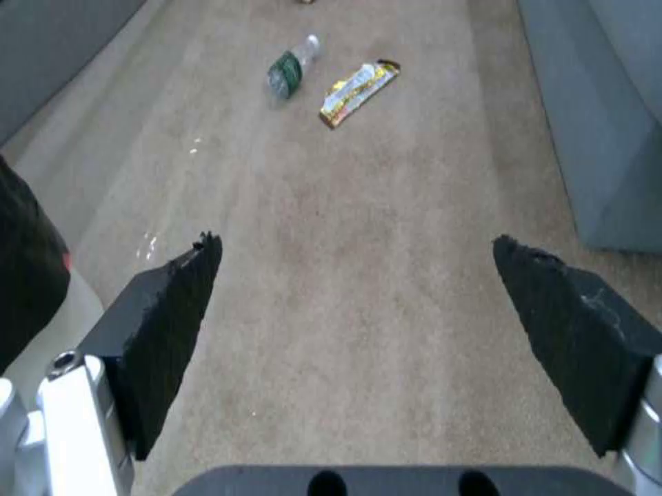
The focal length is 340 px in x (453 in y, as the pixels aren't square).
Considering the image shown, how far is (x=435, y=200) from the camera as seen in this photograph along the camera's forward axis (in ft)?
1.91

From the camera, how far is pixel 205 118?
0.80 m

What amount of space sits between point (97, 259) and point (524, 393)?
2.391 feet

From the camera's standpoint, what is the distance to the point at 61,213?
0.71 meters

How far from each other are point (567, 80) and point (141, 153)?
855 millimetres

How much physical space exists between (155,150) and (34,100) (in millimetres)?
450

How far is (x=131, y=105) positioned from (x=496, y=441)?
985 millimetres

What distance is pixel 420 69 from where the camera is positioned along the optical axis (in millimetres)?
766

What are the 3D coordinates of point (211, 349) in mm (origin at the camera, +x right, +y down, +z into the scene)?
(-183, 115, 507)

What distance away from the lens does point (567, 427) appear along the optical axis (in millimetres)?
394

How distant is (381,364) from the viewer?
18.15 inches

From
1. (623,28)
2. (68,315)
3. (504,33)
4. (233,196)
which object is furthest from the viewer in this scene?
(504,33)

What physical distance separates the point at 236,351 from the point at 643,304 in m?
0.57

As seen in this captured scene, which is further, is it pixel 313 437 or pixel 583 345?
pixel 313 437

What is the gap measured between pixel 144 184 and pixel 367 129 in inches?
18.98

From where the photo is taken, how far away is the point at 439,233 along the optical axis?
0.55 m

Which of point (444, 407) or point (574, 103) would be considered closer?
point (444, 407)

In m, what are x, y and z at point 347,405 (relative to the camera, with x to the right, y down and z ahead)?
(0.021, 0.155, 0.442)

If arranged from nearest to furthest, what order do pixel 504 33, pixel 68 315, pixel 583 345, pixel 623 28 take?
1. pixel 583 345
2. pixel 623 28
3. pixel 68 315
4. pixel 504 33

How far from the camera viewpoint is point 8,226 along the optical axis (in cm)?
38.6

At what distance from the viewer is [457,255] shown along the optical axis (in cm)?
52.4

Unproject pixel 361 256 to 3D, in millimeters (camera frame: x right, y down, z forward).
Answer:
(48, 9, 550)

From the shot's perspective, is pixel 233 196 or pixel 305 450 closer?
pixel 305 450
